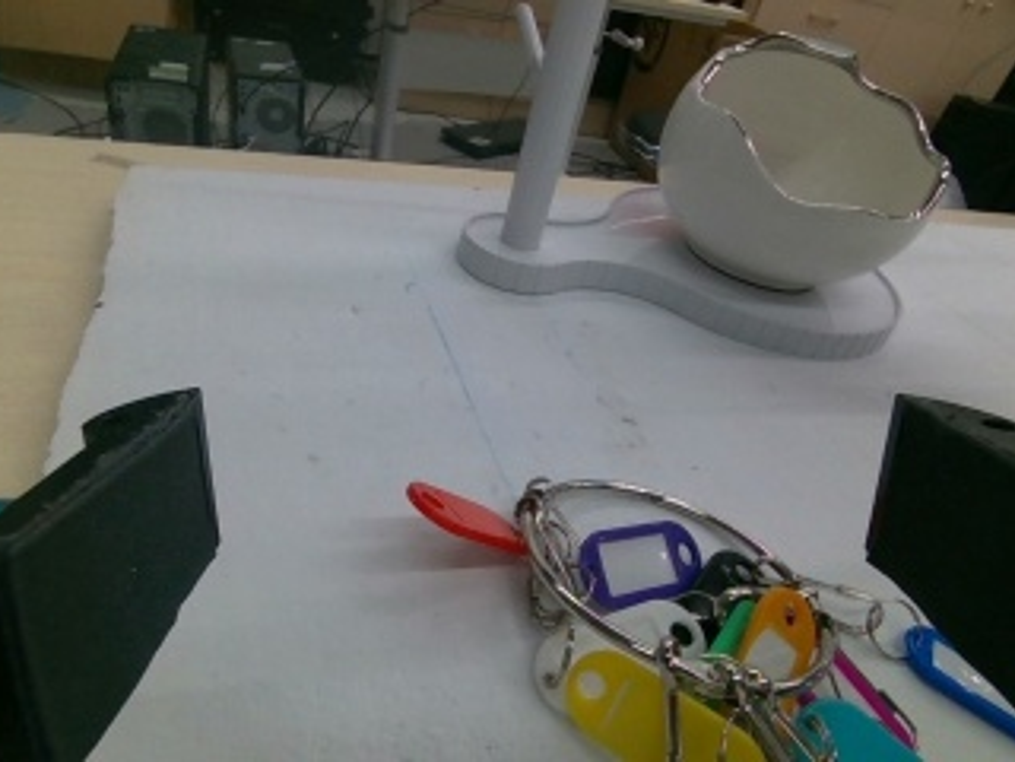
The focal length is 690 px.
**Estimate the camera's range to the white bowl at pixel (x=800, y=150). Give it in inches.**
15.5 in

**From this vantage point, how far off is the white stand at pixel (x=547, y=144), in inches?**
12.3 in

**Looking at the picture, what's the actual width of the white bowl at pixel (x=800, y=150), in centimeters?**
12.5 cm

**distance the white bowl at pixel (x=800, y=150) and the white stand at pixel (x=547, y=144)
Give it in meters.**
0.175 m

